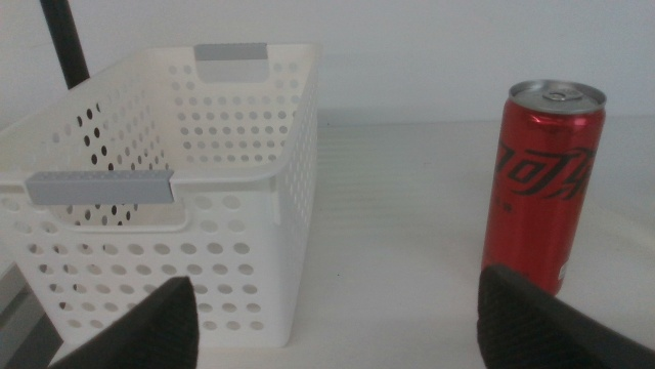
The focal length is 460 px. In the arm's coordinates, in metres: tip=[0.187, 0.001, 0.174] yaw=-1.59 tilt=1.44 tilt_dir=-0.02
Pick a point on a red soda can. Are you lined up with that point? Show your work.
Red soda can: at (554, 114)
Where the gripper would land if it went straight down: below the picture
Error right in the picture: about 0.126 m
Error up in the picture: about 0.161 m
Picture right, in the arm's axes = (cos(yaw), sin(yaw)) = (cos(-1.59), sin(-1.59)) = (-0.019, -1.000)
Picture up, in the arm's axes = (-sin(yaw), cos(yaw)) = (1.000, -0.019)
Move = error right * picture right + error up * picture up = 0.126 * (-0.019, -1.000) + 0.161 * (1.000, -0.019) = (0.159, -0.129) m
Goal = tip + move = (0.187, 0.001) + (0.159, -0.129) = (0.346, -0.128) m
Length of the move = sqrt(0.159^2 + (-0.129)^2) = 0.205 m
Lined up (within 0.02 m)? 0.205 >= 0.02, so no
